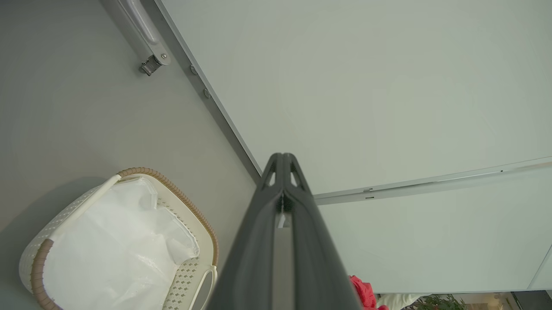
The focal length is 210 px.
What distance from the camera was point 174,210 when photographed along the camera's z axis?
450mm

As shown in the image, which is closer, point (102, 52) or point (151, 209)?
point (151, 209)

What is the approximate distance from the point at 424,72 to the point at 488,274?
1304mm

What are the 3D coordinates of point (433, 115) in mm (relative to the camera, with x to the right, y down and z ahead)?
(479, -97, 635)

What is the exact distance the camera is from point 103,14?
0.50 metres

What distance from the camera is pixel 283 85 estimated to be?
0.67 m

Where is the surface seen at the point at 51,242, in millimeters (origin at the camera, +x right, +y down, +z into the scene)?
(-270, 115, 233)

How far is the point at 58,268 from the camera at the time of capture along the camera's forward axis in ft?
0.92

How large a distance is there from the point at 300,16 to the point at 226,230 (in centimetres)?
71.7

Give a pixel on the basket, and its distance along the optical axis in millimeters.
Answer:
[189,207], 448 millimeters

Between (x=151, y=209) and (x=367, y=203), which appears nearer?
(x=151, y=209)

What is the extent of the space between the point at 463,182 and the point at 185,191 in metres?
0.98

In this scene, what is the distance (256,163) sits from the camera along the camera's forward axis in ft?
2.90

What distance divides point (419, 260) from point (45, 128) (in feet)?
5.08

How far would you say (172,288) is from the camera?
1.477 feet

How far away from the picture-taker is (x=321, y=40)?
1.878 feet

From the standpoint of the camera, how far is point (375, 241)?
1072 millimetres

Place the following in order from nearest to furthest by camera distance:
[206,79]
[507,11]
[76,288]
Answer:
[76,288], [507,11], [206,79]
